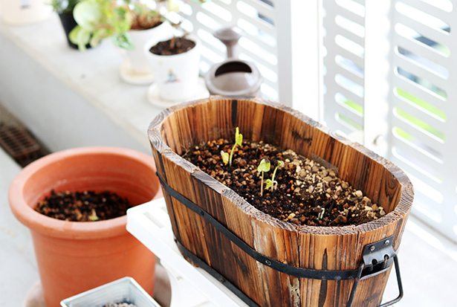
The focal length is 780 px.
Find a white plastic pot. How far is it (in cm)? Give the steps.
Pixel: (137, 56)
Endpoints: (127, 82), (165, 21)
Size in pixels = √((165 − 127)² + (82 − 21)²) = 72 px
True size ≈ 16.1 cm
Depth = focal length × true size / size in pixels = 780 × 16.1 / 72 = 174.4 cm
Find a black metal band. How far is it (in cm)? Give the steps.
Pixel: (254, 253)
Endpoints: (157, 175), (354, 278)
Size in pixels = √((354 − 157)² + (278 − 175)²) = 222 px
True size ≈ 26.1 cm
Depth = focal length × true size / size in pixels = 780 × 26.1 / 222 = 91.7 cm
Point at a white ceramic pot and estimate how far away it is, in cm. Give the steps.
Pixel: (176, 73)
Endpoints: (155, 42), (184, 100)
Size in pixels = √((184 − 155)² + (100 − 42)²) = 65 px
True size ≈ 13.0 cm
Depth = focal length × true size / size in pixels = 780 × 13.0 / 65 = 156.0 cm
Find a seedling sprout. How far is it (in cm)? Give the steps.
Pixel: (263, 169)
Endpoints: (260, 195), (264, 159)
Size in pixels = √((264 − 260)² + (195 − 159)²) = 36 px
True size ≈ 4.8 cm
Depth = focal length × true size / size in pixels = 780 × 4.8 / 36 = 104.0 cm
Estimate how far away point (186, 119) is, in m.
1.106
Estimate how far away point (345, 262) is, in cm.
89.3
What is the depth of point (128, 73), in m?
1.795
